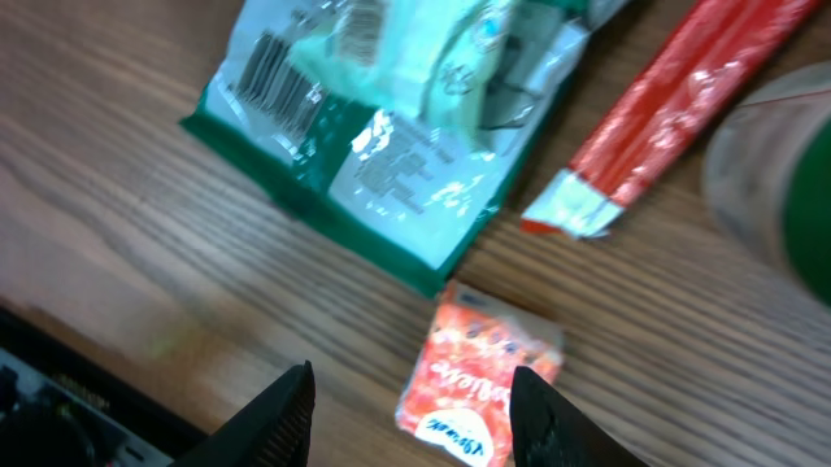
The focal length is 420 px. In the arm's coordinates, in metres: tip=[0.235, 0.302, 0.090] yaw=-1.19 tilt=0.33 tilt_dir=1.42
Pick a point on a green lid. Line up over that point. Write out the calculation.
Green lid: pixel (806, 213)
Spot straight below the gripper: (477, 254)
Offset right in the image ≈ 0.080 m
Offset up in the image ≈ 0.039 m
Image right, in the arm's axes = (cos(yaw), sin(yaw)) = (cos(-1.19), sin(-1.19)) = (0.372, -0.928)
Image up, in the arm's axes = (-sin(yaw), cos(yaw)) = (0.928, 0.372)
Move = offset right * image right + offset up * image up = 0.080 * (0.372, -0.928) + 0.039 * (0.928, 0.372) = (0.066, -0.060) m
New position = tip + move = (0.235, 0.302) + (0.066, -0.060) = (0.301, 0.242) m
Distance to move = sqrt(0.066^2 + (-0.060)^2) = 0.089 m
Lined up to begin with (within 0.02 m)? 0.089 >= 0.02, so no
